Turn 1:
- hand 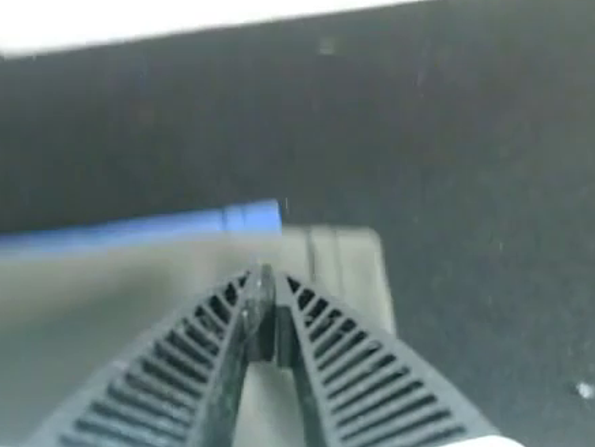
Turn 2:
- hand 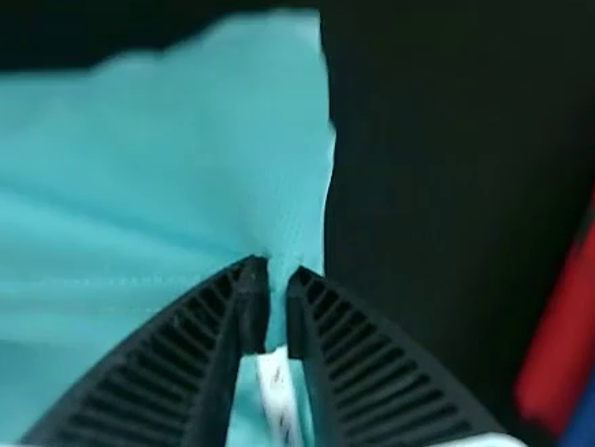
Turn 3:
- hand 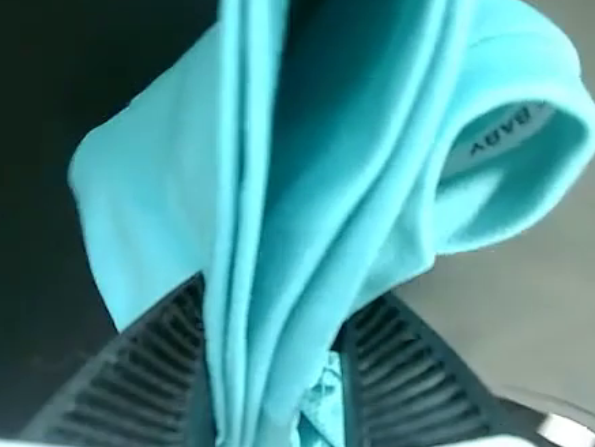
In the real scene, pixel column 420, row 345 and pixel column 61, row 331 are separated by 7.6 inches, point to point.
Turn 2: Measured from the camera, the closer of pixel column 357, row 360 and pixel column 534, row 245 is pixel column 357, row 360.
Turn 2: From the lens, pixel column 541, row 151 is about 9.5 inches away.
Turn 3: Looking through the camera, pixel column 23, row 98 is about 9.8 inches away.
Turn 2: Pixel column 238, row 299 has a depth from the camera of 4.8 inches.
